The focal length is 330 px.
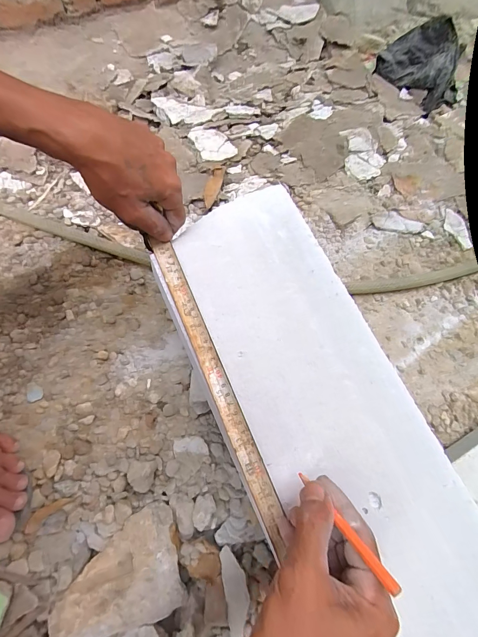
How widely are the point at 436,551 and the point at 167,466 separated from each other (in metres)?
0.32

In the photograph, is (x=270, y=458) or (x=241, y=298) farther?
(x=241, y=298)

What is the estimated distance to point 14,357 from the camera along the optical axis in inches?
19.55

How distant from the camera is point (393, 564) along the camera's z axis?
301mm

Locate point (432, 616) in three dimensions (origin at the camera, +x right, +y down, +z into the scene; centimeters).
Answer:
(17.3, 26.5, 29.2)

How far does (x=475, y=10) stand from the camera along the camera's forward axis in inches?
39.51

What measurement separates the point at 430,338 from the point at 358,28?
91.9 cm

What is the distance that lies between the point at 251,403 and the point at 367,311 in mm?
301

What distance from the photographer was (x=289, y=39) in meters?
0.89

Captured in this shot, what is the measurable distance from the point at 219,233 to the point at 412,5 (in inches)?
42.65

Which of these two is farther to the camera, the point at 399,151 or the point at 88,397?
the point at 399,151

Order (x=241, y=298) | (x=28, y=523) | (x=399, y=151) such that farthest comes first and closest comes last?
(x=399, y=151) > (x=28, y=523) > (x=241, y=298)

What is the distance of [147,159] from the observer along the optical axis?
0.31 metres

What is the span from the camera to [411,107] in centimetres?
75.7

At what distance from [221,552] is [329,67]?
39.54 inches

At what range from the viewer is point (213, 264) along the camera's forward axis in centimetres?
38.2

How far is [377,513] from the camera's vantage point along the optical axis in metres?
0.32

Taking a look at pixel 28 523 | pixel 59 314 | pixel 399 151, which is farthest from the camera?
pixel 399 151

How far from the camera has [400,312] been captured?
21.38 inches

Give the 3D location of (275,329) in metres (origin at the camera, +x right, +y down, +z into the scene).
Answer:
(0.041, 0.012, 0.366)

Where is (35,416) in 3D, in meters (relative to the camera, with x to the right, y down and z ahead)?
(-0.289, 0.140, 0.465)

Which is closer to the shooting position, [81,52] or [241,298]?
[241,298]

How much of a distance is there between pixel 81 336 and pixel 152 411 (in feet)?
0.54
